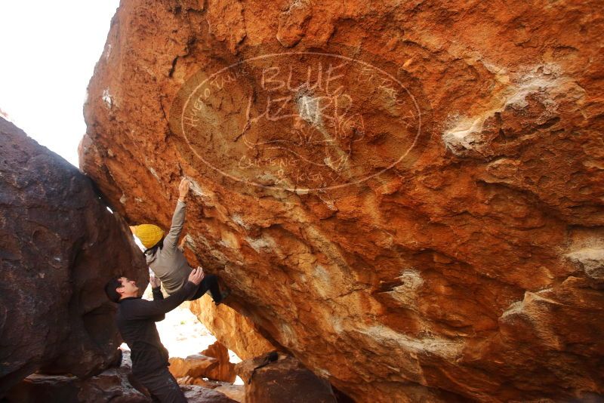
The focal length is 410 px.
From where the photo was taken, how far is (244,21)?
2393 mm

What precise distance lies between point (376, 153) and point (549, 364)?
5.74ft

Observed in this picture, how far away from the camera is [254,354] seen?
692cm

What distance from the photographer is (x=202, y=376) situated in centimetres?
702

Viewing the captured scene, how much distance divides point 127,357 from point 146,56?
388cm

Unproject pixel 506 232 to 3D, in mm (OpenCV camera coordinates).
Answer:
(1166, 175, 2326)

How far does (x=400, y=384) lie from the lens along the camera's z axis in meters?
3.60

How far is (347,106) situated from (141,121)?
1.85 metres

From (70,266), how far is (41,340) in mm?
692

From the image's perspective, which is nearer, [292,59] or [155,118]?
[292,59]

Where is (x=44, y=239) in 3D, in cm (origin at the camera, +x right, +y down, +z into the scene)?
(-236, 35, 374)

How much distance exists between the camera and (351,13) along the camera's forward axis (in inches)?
83.2

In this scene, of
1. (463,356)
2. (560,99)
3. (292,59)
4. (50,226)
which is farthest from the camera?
(50,226)

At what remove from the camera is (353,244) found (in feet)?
9.68

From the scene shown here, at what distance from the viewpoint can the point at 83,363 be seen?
163 inches

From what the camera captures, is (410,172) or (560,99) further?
(410,172)

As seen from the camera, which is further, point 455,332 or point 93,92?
point 93,92

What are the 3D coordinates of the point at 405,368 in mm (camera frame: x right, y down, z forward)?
(851, 1370, 3338)

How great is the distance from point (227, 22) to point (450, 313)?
7.87 ft

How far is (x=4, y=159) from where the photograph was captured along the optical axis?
11.9 ft

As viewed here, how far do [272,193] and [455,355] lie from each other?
177 cm

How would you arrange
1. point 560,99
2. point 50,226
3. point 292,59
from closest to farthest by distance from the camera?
point 560,99, point 292,59, point 50,226

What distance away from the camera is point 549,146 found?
1.98 metres
